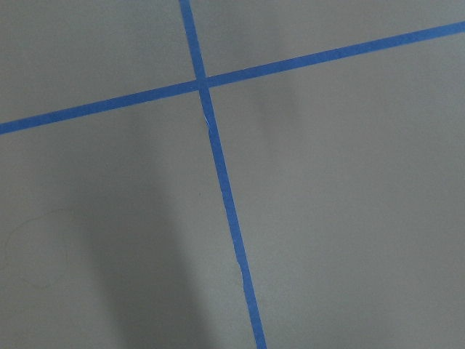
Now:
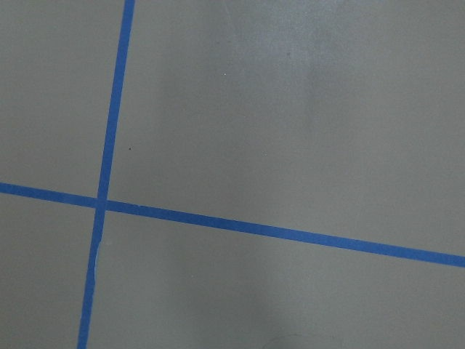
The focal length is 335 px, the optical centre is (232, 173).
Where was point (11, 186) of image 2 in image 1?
out of view
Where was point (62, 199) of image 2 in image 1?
out of view
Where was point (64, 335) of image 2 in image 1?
out of view
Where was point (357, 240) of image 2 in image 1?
[48, 115]
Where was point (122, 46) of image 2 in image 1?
out of view
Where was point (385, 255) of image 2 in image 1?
[78, 118]
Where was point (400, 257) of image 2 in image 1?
[92, 114]
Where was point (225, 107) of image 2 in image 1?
out of view
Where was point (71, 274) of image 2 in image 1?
out of view
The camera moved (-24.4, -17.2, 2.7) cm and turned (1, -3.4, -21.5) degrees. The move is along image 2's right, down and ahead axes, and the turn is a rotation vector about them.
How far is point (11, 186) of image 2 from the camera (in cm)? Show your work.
In image 1: out of view, so can't triangulate
Depth ~ 33.2 cm
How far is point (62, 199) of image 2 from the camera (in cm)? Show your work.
In image 1: out of view, so can't triangulate
Depth ~ 32.8 cm
